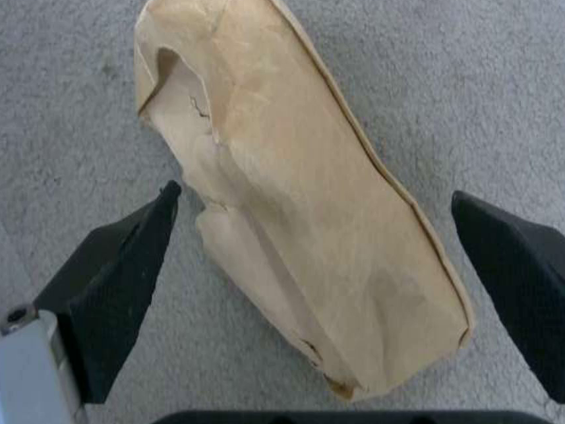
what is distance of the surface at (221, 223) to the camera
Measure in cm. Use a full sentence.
Seen from the camera, the surface at (221, 223) lies at a depth of 13.7 centimeters.
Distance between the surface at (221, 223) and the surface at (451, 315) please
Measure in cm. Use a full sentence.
From the surface at (221, 223) to the surface at (451, 315) it is 9.9 centimeters.
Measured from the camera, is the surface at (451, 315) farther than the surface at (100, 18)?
No.
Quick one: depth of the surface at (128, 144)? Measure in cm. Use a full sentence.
From the lens, the surface at (128, 144) is about 18.1 centimeters away.
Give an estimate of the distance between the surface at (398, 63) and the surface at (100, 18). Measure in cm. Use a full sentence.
Measured in 3D, the distance from the surface at (398, 63) to the surface at (100, 18) is 17.2 centimeters.
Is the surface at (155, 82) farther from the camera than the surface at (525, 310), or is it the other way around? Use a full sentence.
Between the surface at (525, 310) and the surface at (155, 82), the one that lies farther from the camera is the surface at (155, 82).
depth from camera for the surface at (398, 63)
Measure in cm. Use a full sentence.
The distance from the camera to the surface at (398, 63) comes out to 18.4 centimeters.
